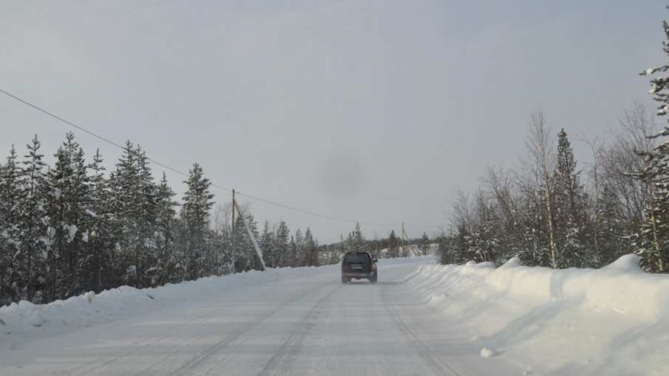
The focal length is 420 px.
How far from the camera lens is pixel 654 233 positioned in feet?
51.6

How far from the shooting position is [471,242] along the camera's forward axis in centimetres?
4153

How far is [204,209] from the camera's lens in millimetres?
54000

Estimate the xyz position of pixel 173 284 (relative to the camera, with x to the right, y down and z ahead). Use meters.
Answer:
(-6.44, 3.88, 17.00)

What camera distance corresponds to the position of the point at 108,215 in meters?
38.2

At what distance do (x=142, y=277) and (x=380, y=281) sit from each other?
23806 mm

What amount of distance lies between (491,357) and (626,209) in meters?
20.6

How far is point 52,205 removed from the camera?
33.1 meters

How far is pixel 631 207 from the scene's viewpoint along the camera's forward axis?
72.2 ft

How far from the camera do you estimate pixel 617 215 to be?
22.9 meters

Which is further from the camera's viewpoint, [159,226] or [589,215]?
[159,226]

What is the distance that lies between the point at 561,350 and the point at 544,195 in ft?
68.2

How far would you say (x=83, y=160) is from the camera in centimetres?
4009

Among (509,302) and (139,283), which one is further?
(139,283)

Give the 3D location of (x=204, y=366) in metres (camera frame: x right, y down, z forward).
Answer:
(-1.73, 2.38, 5.65)

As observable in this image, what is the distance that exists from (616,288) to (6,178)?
4445cm

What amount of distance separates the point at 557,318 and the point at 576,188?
92.3ft

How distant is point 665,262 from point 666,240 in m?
0.87

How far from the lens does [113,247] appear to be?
37062 mm

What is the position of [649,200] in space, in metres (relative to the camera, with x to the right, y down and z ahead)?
(13.55, 0.53, 18.27)

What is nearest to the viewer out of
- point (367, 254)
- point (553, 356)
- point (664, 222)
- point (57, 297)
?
point (553, 356)

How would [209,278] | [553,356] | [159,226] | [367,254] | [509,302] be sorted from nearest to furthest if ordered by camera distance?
[553,356] → [509,302] → [209,278] → [367,254] → [159,226]

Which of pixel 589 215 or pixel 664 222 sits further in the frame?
pixel 589 215
